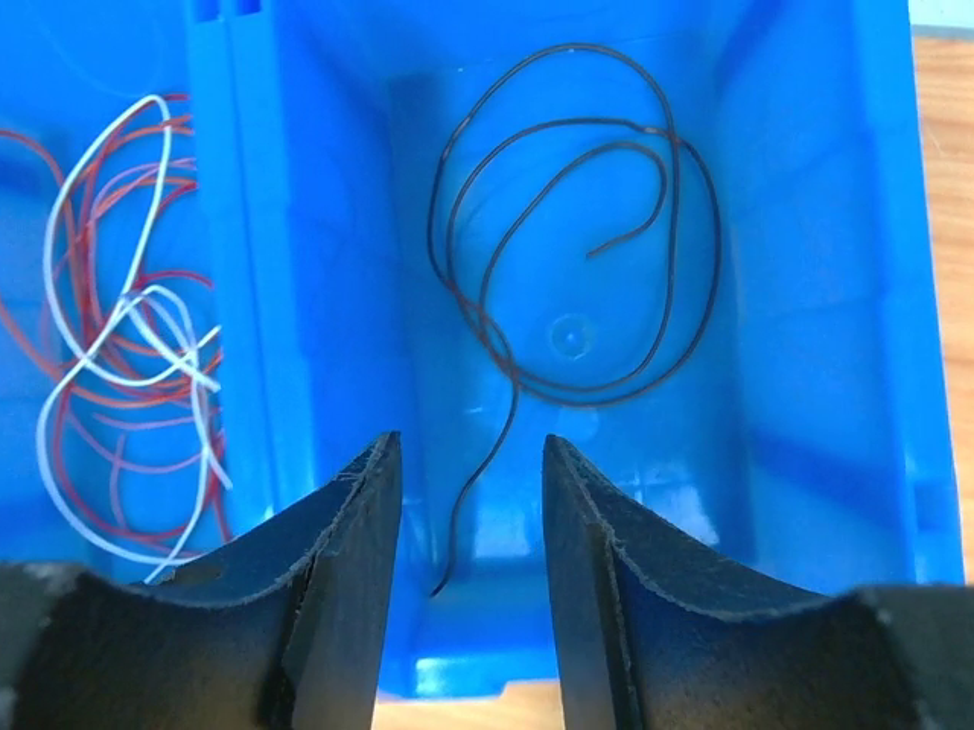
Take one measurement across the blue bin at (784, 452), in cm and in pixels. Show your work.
Real span ≈ 16.0 cm
Edges: (229, 359), (931, 289)
Apparent span = √((931 - 229)² + (359 - 289)²) = 705 px
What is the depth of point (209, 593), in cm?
6.4
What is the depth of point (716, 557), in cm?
8.4
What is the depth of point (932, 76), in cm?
23.9
